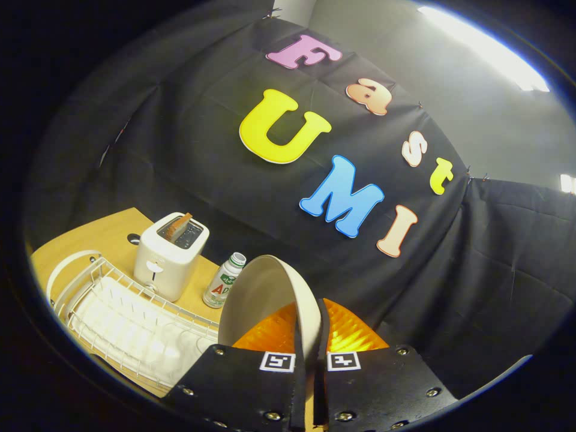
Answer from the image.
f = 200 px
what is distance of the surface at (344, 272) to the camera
86.0 cm

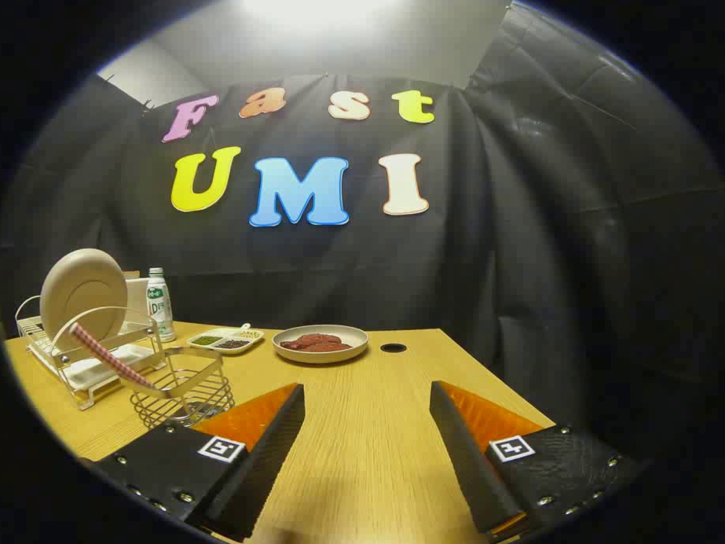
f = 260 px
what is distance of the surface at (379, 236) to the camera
84.4 cm

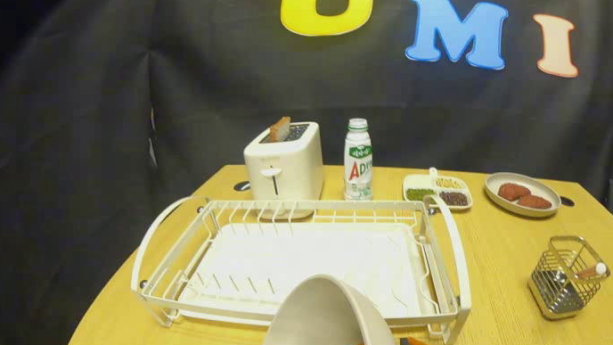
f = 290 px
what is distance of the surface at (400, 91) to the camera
81.5 cm

